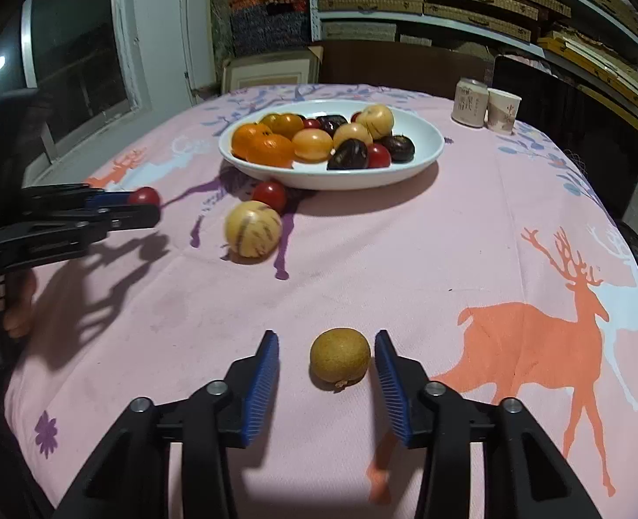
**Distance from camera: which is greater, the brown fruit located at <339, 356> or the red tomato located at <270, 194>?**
The red tomato is the farther one.

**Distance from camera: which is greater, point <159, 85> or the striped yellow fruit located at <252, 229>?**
Point <159, 85> is the farther one.

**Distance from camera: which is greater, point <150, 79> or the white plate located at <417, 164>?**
Point <150, 79> is the farther one.

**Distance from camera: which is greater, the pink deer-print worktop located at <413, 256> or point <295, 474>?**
The pink deer-print worktop located at <413, 256> is the farther one.

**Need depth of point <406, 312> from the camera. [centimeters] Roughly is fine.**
It's roughly 15 cm from the lens.

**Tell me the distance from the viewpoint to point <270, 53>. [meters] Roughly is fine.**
It's 1.19 m away.

